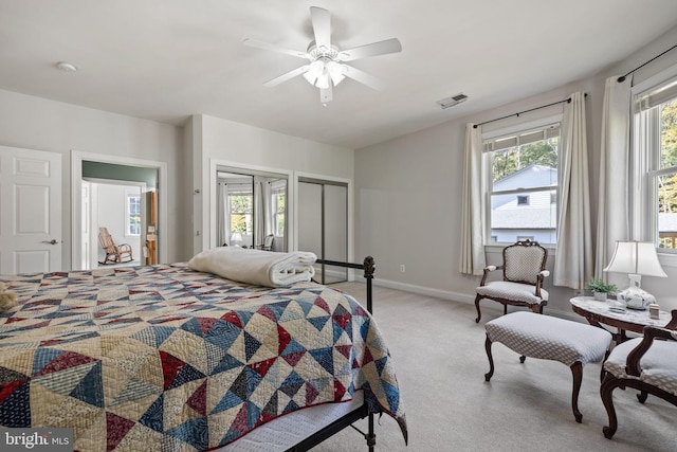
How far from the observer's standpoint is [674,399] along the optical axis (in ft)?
4.47

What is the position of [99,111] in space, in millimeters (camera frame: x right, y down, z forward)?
(-3019, -1446, 3852)

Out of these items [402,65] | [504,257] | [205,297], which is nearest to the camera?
[205,297]

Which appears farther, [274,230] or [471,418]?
[274,230]

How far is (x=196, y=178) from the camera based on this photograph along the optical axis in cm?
408

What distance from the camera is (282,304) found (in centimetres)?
111

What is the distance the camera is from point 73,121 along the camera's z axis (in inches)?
145

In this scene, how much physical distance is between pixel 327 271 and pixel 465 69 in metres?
4.09

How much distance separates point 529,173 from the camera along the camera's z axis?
376 centimetres

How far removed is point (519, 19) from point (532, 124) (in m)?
1.73

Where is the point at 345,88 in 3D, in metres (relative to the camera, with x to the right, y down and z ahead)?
(0.08, -1.52, 3.36)

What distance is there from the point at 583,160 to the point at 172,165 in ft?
16.7

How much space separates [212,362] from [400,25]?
99.8 inches

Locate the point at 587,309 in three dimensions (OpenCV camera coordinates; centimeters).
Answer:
(175, 59, 214)

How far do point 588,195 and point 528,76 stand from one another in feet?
4.45

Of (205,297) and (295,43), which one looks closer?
(205,297)

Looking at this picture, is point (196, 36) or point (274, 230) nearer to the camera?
point (196, 36)

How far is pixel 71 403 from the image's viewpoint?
671 millimetres

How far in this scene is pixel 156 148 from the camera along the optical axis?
427 cm

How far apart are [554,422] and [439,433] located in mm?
661

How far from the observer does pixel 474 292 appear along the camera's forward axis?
13.5 ft

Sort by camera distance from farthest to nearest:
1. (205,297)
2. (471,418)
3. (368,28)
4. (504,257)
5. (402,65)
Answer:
(504,257) → (402,65) → (368,28) → (471,418) → (205,297)

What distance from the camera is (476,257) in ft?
13.1
